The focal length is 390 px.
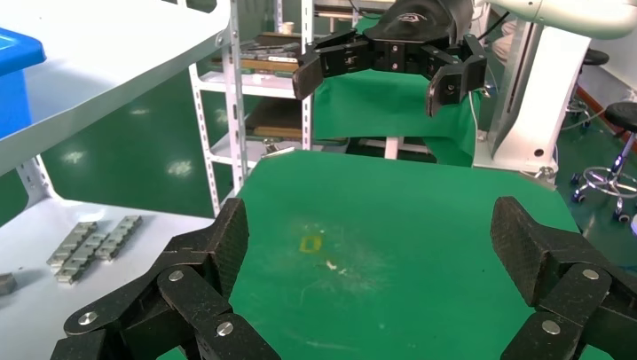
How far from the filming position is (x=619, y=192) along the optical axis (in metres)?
2.186

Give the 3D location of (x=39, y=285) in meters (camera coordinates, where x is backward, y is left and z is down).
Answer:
(-0.663, 0.463, 0.175)

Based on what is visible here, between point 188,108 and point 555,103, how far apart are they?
2.598 metres

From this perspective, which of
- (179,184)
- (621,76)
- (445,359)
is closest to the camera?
(445,359)

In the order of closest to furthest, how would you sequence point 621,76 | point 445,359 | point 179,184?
point 445,359 < point 179,184 < point 621,76

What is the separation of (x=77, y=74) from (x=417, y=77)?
3.531 feet

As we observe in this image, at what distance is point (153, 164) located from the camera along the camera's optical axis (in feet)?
8.010

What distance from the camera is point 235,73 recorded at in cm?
63.4

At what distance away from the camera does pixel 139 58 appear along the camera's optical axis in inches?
18.50

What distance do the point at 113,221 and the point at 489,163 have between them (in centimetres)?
172.9

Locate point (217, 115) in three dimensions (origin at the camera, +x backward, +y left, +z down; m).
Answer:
(-2.975, 0.757, -0.486)

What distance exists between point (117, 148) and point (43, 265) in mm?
2104

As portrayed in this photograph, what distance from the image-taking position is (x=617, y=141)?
284.3 cm

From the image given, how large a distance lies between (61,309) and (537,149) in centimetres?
198.1

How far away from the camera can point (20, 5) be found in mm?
587

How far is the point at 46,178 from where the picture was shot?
0.859 meters

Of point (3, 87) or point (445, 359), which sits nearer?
point (3, 87)

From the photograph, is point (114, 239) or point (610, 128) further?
point (610, 128)

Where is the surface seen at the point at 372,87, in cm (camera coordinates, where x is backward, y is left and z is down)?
(-132.1, -18.6, -31.8)

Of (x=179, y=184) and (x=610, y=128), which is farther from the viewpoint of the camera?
(x=610, y=128)

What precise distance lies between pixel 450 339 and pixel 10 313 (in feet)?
2.143

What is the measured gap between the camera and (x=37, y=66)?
43.2cm

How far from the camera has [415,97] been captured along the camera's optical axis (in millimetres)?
1323
